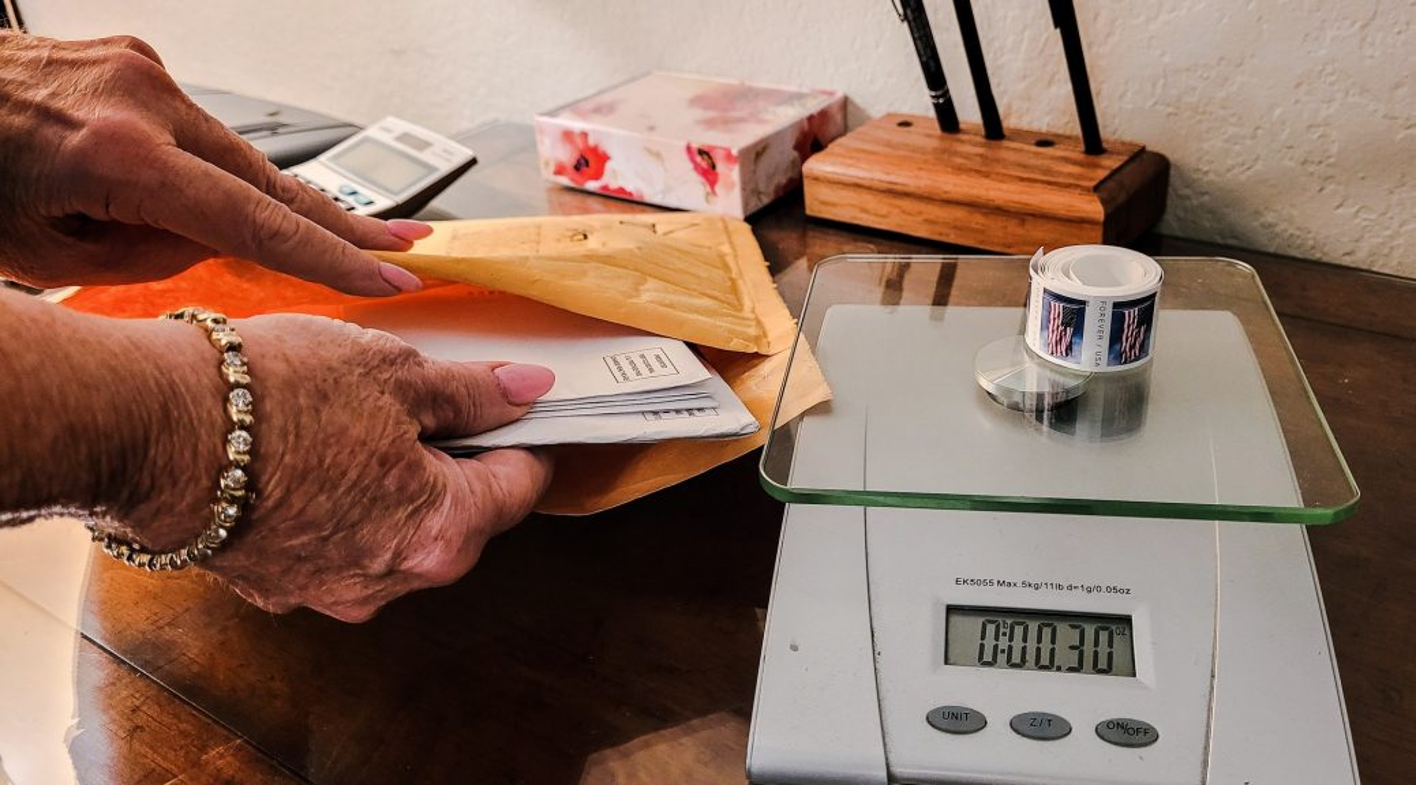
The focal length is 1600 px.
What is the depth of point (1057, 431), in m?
0.520
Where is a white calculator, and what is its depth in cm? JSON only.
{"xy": [386, 169], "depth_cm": 80.2}
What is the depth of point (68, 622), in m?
0.573
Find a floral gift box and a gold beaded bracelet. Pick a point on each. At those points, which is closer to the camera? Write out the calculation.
Floral gift box: pixel (688, 142), depth ~ 76.4 cm
Gold beaded bracelet: pixel (228, 476), depth ~ 48.5 cm
Compare the depths: 48.5 < 76.4
Answer: gold beaded bracelet
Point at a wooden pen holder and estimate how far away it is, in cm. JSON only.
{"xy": [985, 186], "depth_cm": 70.6}
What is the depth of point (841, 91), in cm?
83.7
